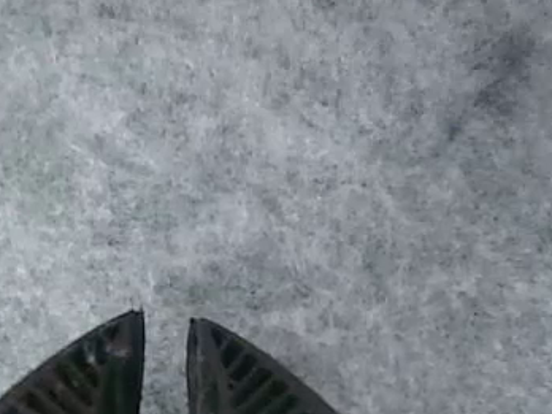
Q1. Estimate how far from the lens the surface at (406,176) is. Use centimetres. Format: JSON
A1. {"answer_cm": 15.3}

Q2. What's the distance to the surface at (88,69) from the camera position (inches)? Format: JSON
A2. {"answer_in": 5.6}

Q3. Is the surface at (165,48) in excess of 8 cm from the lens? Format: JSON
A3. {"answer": true}

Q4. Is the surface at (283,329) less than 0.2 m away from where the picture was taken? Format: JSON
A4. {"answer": true}

